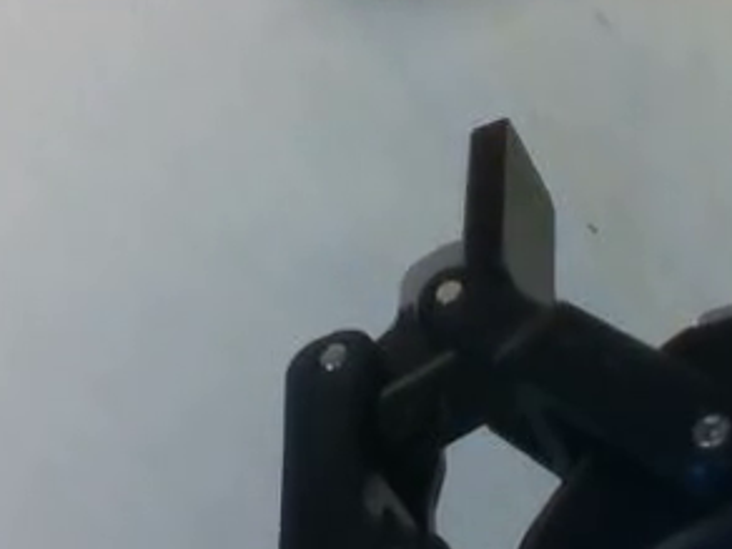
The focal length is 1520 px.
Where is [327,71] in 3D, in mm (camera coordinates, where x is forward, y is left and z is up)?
(454, 11, 60)

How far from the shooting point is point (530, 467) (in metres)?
0.530

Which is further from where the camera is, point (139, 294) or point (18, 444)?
point (18, 444)

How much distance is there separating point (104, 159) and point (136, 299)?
0.174ft

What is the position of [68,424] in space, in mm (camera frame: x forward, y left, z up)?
(550, 103, -53)

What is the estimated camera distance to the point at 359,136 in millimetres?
465

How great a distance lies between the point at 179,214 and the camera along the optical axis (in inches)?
19.35

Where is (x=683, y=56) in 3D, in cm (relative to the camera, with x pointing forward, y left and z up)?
(43.3, -9.1, 6.3)

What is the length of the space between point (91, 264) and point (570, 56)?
17.4 cm

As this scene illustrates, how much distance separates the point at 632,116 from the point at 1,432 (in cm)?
25.5

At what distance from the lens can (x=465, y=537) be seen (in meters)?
0.553

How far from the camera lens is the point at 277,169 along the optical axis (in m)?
0.476

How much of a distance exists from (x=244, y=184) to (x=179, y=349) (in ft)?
0.238

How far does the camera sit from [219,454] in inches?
21.59

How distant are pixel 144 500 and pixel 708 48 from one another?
10.53 inches

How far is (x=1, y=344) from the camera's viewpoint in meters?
0.534

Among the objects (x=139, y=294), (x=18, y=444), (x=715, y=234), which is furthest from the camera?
(x=18, y=444)

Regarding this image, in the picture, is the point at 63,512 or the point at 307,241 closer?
the point at 307,241

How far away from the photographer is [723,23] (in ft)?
1.393

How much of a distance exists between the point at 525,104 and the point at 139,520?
227 mm

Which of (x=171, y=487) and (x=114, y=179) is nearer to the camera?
(x=114, y=179)

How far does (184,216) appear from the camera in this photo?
49.2cm

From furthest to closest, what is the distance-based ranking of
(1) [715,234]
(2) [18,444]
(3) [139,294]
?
(2) [18,444] > (3) [139,294] > (1) [715,234]
